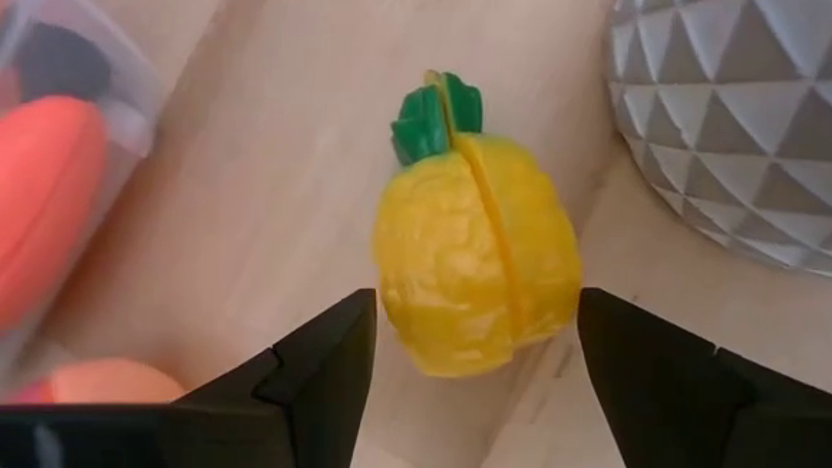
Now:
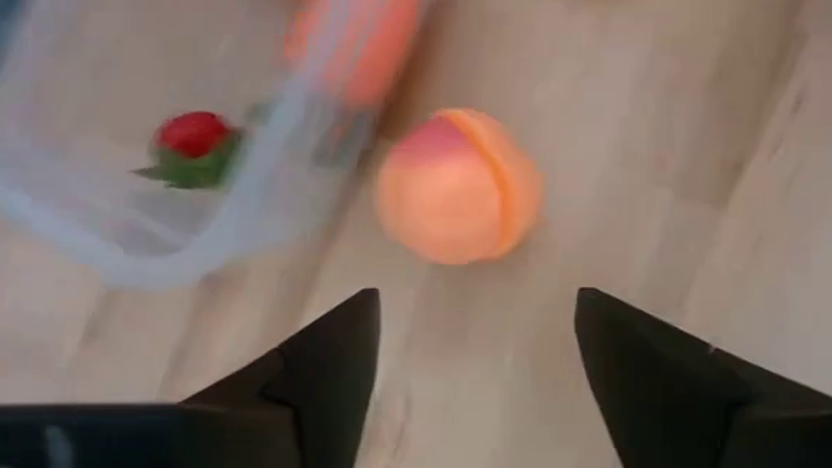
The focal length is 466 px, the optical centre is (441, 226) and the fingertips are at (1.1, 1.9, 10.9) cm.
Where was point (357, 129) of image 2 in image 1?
[6, 344]
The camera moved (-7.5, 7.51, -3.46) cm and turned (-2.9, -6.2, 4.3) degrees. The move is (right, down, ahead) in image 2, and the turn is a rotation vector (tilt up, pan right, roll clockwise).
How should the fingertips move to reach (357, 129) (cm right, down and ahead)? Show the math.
Same point in image 1: (6, 344)
Lens distortion: small
With the camera's turn undone = (6, 344) rotated by (2.9, 6.2, -4.3) degrees = (104, 338)
Shift in x = 104 - 357 = -253 px
Pixels from centre = 104 - 441 = -337 px
Depth = (focal length · move right - pixels from centre · move ahead) / shift = (466 · (-7.5) - (-337) · (-3.46)) / (-253) = (-3495 - 1166.02) / (-253) = -4661.02 / (-253) = 18.4 cm
Right of the camera = (x - centre x) · depth / focal length = (357 - 441) · 18.4 / 466 = -3.3 cm
Down from the camera = (y - centre y) · depth / focal length = (129 - 226) · 18.4 / 466 = -3.8 cm
Offset = (right, down, depth) - fingertips = (-3.3, -3.8, 18.4) - (1.1, 1.9, 10.9) = (-4.4, -5.7, 7.5) cm
Is that point where the fingertips would close? no
